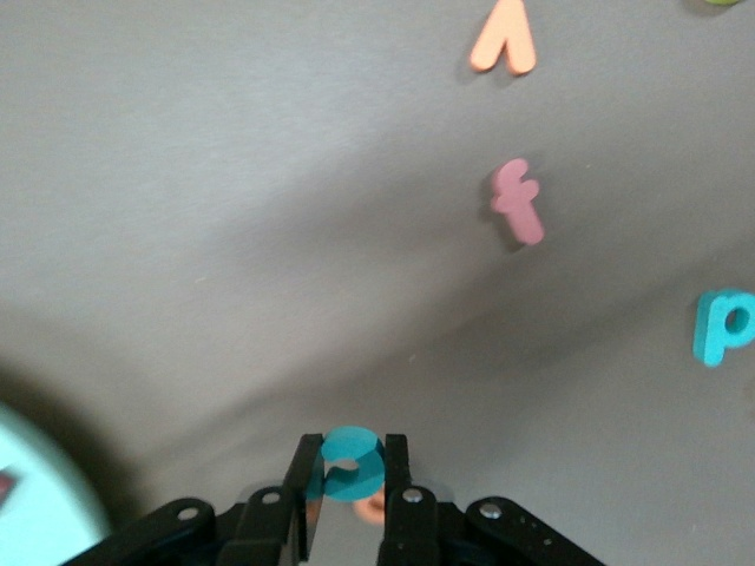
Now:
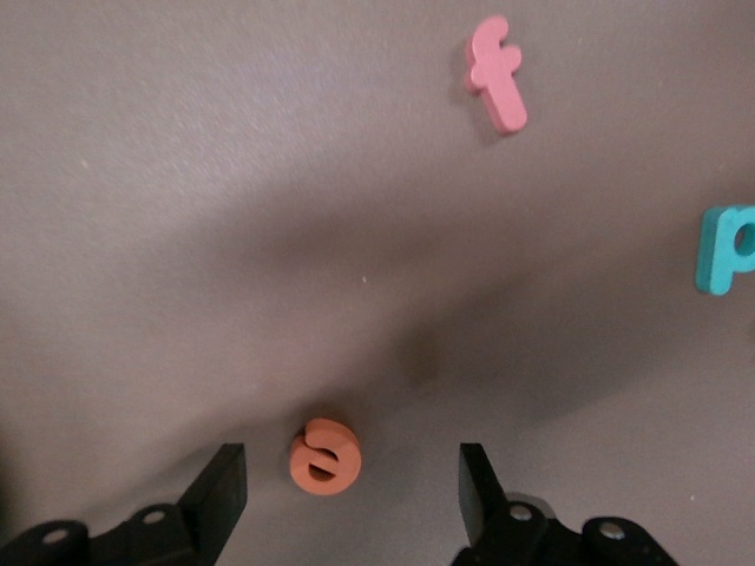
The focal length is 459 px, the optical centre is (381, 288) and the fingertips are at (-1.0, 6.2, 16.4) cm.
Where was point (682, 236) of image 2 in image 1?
[680, 316]
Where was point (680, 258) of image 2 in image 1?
[678, 335]
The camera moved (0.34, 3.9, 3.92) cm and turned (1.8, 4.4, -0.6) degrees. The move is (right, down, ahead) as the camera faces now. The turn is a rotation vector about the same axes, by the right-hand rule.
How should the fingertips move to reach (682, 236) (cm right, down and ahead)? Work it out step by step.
In image 1: (680, 316)
Lens distortion: small
Corrected for the turn = (680, 316) rotated by (-1.8, -4.4, 0.6) degrees = (632, 332)
Disparity in y = 332 - 236 = 96 px
Pixels from centre = 332 - 288 = 44 px
Depth = (focal length * move down - pixels from centre * move ahead) / disparity = (459 * 3.9 - 44 * 3.92) / 96 = (1790.1 - 172.48) / 96 = 1617.62 / 96 = 16.9 cm
Right of the camera = (x - centre x) * depth / focal length = (682 - 381) * 16.9 / 459 = 11.1 cm
Down from the camera = (y - centre y) * depth / focal length = (236 - 288) * 16.9 / 459 = -1.9 cm
From the fingertips = (right, down, depth) - fingertips = (11.1, -1.9, 16.9) - (-1.0, 6.2, 16.4) = (12.1, -8.1, 0.5) cm
Would the fingertips close on that exact spot? no
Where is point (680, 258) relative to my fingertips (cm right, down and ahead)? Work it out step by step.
In image 1: (678, 335)
Lens distortion: small
Corrected for the turn = (678, 335) rotated by (-1.8, -4.4, 0.6) degrees = (631, 350)
Disparity in y = 350 - 258 = 92 px
Pixels from centre = 350 - 288 = 62 px
Depth = (focal length * move down - pixels from centre * move ahead) / disparity = (459 * 3.9 - 62 * 3.92) / 92 = (1790.1 - 243.04) / 92 = 1547.06 / 92 = 16.8 cm
Right of the camera: about 11.1 cm
Down from the camera: about -1.1 cm
From the fingertips = (right, down, depth) - fingertips = (11.1, -1.1, 16.8) - (-1.0, 6.2, 16.4) = (12.1, -7.3, 0.4) cm
Would the fingertips close on that exact spot? no
